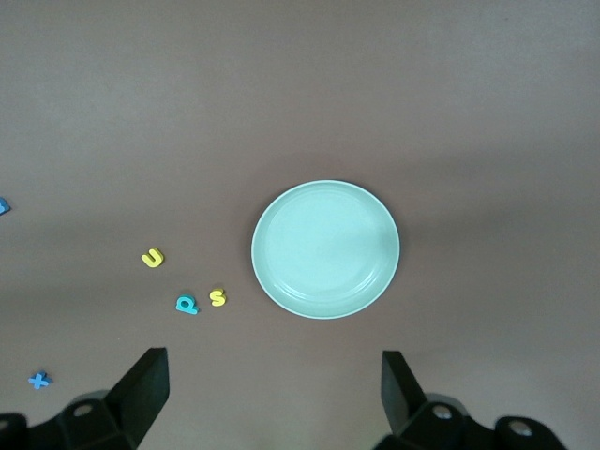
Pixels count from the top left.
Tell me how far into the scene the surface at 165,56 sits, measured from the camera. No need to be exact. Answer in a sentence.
The surface at 165,56 lies at roughly 433 mm from the camera.
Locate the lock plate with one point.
I don't see any lock plate in this image.
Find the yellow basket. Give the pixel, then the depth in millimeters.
There isn't a yellow basket in this view.
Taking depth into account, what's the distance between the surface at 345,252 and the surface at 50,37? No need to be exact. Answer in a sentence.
The surface at 50,37 lies at a distance from the surface at 345,252 of about 450 mm.
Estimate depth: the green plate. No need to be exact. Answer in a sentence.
From the lens, the green plate is about 505 mm away.
